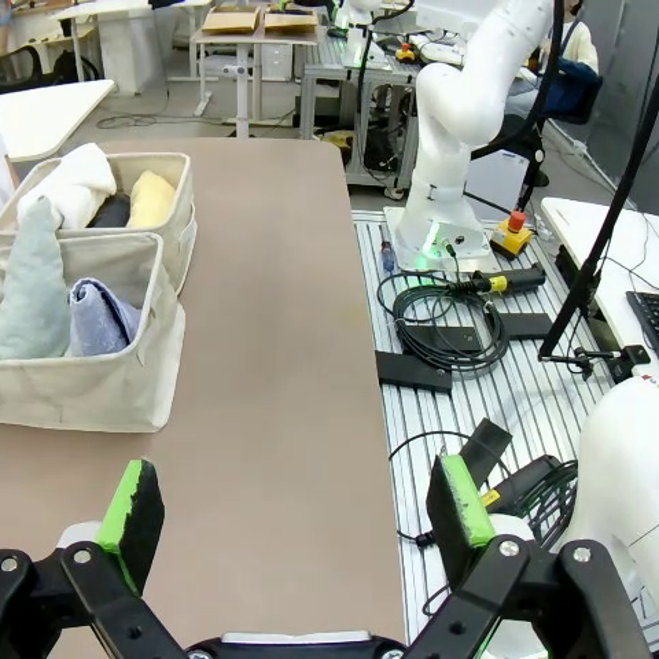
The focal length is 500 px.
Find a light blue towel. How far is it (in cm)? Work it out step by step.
Position in the image: (106, 321)
Opposite edges: (103, 284), (105, 352)
Span in the image = √((105 - 103)² + (352 - 284)²) = 68 px
Real span ≈ 7.0 cm
Distance from the camera = focal length · real span / span in the image = 500 · 7.0 / 68 = 51.5 cm
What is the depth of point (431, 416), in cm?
77.8
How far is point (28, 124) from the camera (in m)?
1.265
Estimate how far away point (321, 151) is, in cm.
108.2
